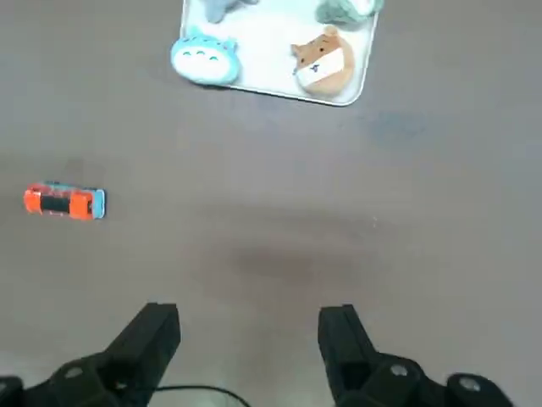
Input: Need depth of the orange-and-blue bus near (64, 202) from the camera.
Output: 0.540 m or so.
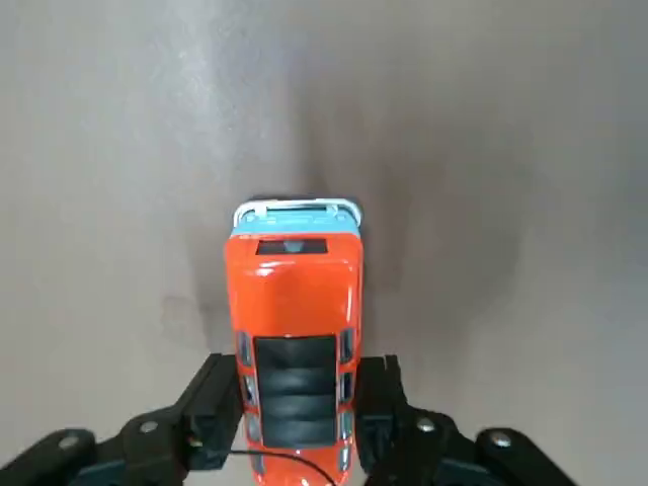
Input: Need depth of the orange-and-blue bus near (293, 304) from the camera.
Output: 0.115 m or so.
